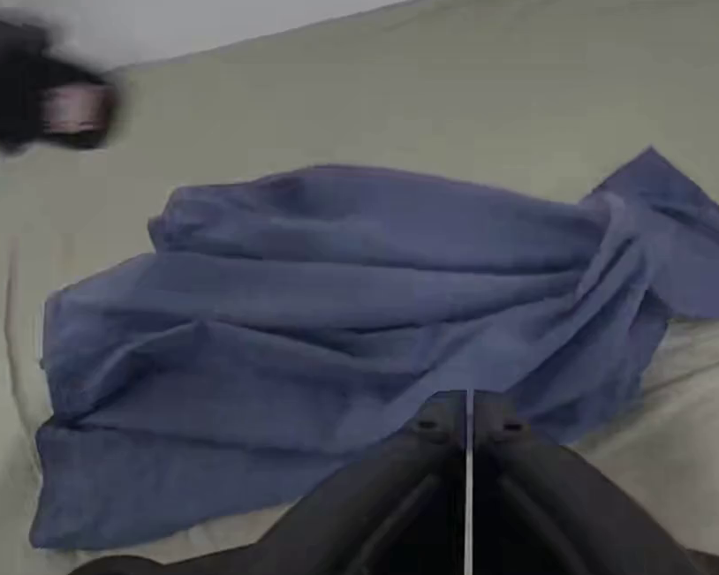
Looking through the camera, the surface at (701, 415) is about 24.4 cm away.
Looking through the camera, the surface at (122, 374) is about 39.5 cm away.
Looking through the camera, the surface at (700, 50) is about 47.1 cm away.
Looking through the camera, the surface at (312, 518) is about 7.4 cm away.
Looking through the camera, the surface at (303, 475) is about 30.9 cm away.
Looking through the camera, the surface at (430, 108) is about 56.6 cm away.
